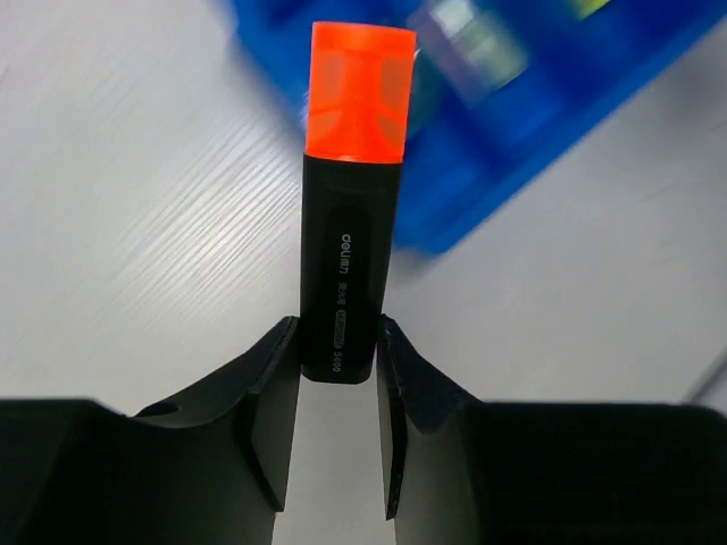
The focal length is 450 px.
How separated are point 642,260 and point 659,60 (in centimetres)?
15.2

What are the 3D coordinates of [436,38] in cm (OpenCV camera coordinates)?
(5.8, -16.9, 31.3)

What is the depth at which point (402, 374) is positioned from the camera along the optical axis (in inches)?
3.72

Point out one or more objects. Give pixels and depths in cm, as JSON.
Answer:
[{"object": "orange-capped highlighter", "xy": [350, 216], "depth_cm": 12.3}]

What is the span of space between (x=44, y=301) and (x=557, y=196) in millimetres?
373

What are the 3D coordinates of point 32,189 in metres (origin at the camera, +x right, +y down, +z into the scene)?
(-0.212, -0.058, 0.290)

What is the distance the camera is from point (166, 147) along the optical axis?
0.301m

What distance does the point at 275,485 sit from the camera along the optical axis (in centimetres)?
9.6

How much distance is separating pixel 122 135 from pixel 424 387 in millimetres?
293

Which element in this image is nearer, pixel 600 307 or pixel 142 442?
pixel 142 442

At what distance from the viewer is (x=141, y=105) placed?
0.297 m

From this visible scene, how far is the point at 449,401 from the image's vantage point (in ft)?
0.259

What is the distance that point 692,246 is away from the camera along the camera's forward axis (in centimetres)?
35.9

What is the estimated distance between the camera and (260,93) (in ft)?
1.009

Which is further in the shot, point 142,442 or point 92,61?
point 92,61

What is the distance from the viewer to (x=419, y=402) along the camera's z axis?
0.079m

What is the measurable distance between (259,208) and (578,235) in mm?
243

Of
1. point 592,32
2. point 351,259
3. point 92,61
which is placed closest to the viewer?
point 351,259
